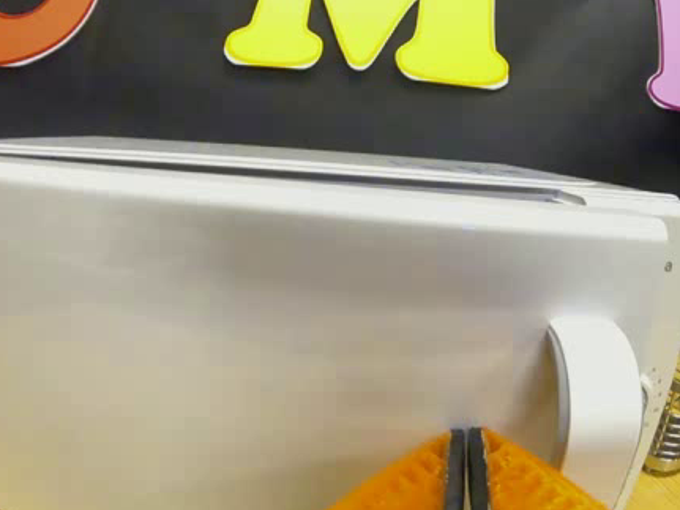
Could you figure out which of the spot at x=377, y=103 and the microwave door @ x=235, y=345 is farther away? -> Of the spot at x=377, y=103 and the microwave door @ x=235, y=345, the camera is farther from the spot at x=377, y=103.
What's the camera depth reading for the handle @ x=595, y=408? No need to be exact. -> From the lens, the handle @ x=595, y=408 is about 12 centimetres away.
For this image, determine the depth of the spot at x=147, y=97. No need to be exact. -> The spot at x=147, y=97 has a depth from the camera of 52 centimetres.
